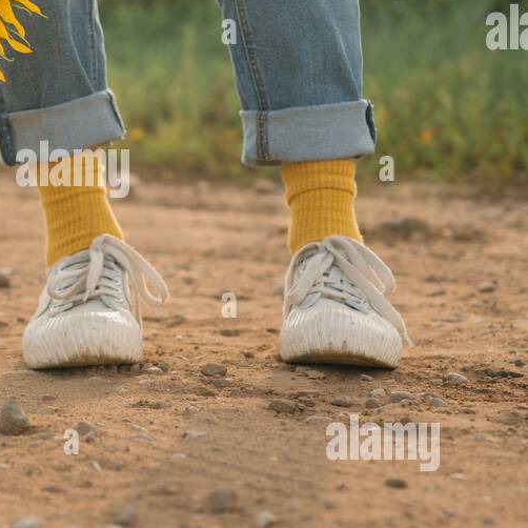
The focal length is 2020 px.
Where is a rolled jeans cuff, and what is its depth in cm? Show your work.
Location: (309, 133)
Endpoints: (243, 140), (374, 125)
Size in pixels = √((374 − 243)² + (140 − 125)²) = 132 px
True size ≈ 12.3 cm
Distance from the camera = focal length × true size / size in pixels = 2020 × 12.3 / 132 = 188.2 cm
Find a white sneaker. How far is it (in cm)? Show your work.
Location: (93, 307)
Endpoints: (33, 368), (141, 256)
Size in pixels = √((141 − 33)² + (368 − 256)²) = 156 px
True size ≈ 14.8 cm
Distance from the camera = focal length × true size / size in pixels = 2020 × 14.8 / 156 = 191.6 cm
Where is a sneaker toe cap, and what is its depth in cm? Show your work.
Location: (82, 338)
Endpoints: (22, 342), (141, 333)
Size in pixels = √((141 − 22)² + (342 − 333)²) = 119 px
True size ≈ 11.0 cm
Distance from the camera = focal length × true size / size in pixels = 2020 × 11.0 / 119 = 186.7 cm
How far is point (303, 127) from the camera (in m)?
1.883
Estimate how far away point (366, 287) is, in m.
1.884
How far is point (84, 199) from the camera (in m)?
1.966
